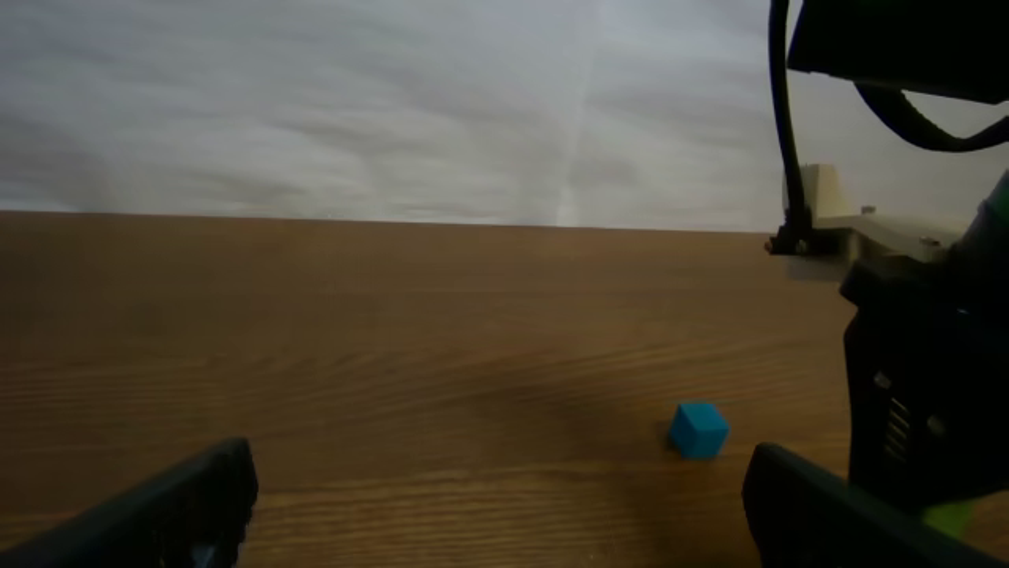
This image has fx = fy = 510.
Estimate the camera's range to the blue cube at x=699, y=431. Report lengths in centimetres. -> Approximately 33.7 cm.
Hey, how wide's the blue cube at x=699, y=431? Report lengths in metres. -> roughly 0.038 m
